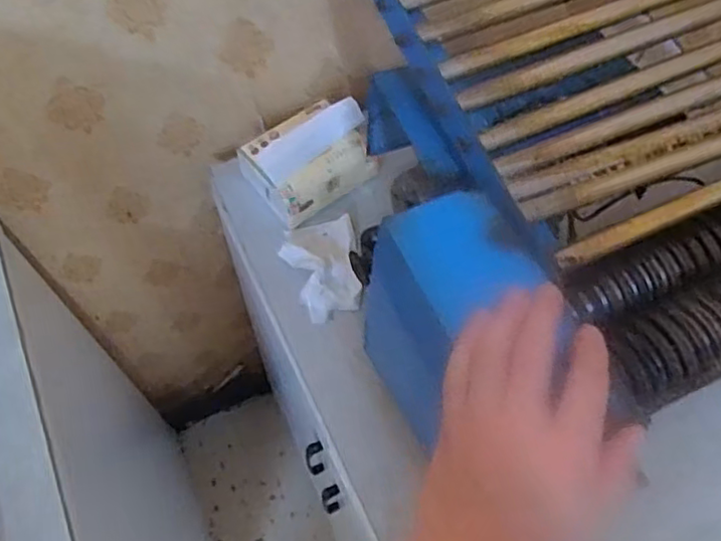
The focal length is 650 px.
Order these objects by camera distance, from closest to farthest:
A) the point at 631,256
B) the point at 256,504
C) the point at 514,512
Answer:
the point at 514,512
the point at 631,256
the point at 256,504

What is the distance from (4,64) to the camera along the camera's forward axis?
54.0cm

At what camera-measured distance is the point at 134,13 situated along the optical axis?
561mm

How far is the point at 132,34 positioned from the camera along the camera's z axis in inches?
22.69

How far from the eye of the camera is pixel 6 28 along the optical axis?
51.6cm

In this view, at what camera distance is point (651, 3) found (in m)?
0.515

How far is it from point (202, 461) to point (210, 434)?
5.8 centimetres

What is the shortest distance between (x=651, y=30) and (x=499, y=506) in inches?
15.57

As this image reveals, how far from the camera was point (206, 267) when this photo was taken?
3.248ft

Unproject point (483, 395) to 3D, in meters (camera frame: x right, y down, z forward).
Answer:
(0.064, 0.065, 0.343)

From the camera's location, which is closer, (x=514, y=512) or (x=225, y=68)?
(x=514, y=512)

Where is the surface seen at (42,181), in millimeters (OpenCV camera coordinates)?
(-339, -95, 676)

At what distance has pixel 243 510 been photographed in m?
1.396

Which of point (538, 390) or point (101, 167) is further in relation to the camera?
point (101, 167)

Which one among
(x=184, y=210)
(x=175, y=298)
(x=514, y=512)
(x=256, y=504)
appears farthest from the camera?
(x=256, y=504)

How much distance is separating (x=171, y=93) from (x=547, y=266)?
17.16 inches

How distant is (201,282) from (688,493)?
2.363ft

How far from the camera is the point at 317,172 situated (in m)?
0.676

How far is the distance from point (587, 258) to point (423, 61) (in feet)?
0.563

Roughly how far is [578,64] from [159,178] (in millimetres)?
485

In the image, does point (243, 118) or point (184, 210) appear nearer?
point (243, 118)

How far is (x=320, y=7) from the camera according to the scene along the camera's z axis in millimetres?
658

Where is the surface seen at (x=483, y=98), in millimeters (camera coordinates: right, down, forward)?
(82, -116, 443)
